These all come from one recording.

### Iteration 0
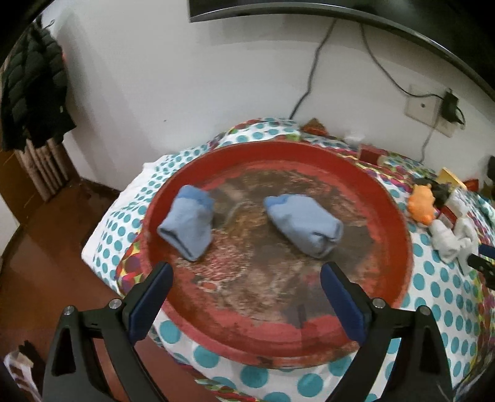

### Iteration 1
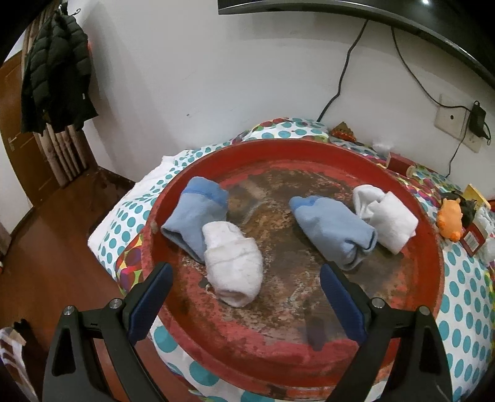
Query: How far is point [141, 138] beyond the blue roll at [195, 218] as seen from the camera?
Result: Point [141, 138] sits deeper in the scene than the blue roll at [195, 218], by 675 millimetres.
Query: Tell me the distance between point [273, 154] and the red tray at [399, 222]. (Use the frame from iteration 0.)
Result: The red tray at [399, 222] lies at a distance from point [273, 154] of about 237 millimetres.
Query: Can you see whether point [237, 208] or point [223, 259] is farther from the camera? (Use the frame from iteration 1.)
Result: Between point [237, 208] and point [223, 259], the object deeper in the scene is point [237, 208].
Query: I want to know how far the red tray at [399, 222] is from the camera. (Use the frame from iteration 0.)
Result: The red tray at [399, 222] lies at roughly 185 millimetres from the camera.
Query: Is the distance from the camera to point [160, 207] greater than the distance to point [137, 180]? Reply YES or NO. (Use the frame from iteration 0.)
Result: NO
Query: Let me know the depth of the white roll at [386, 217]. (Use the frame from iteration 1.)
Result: From the lens, the white roll at [386, 217] is about 153 millimetres away.
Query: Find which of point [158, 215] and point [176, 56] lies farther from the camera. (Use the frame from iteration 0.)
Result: Checking point [158, 215] against point [176, 56], the farther from the camera turns out to be point [176, 56].
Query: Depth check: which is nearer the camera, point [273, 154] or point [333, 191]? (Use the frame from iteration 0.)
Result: Of the two, point [273, 154] and point [333, 191], the one nearest the camera is point [333, 191].
